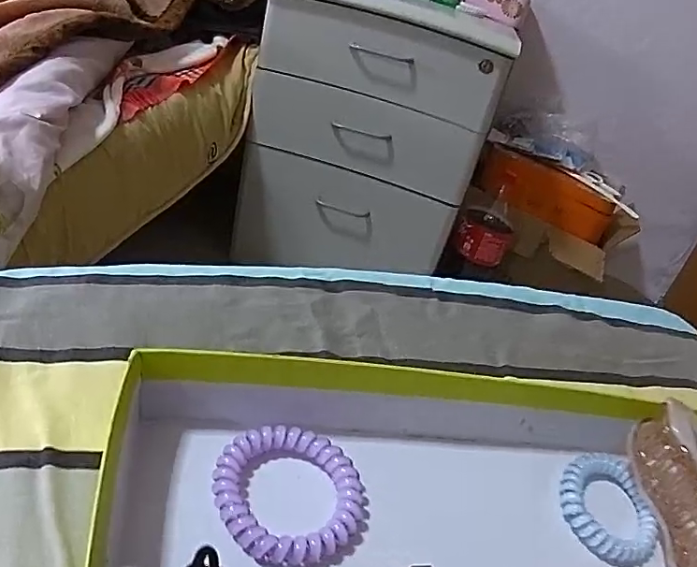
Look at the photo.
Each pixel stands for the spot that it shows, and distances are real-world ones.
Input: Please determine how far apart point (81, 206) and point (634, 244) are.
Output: 127 cm
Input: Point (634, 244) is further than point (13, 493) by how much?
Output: 120 cm
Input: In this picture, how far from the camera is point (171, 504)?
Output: 17 cm
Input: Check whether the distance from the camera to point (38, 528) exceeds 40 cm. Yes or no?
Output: no
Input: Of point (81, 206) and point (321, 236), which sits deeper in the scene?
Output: point (321, 236)
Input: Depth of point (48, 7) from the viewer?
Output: 71 cm
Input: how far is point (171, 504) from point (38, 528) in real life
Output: 4 cm
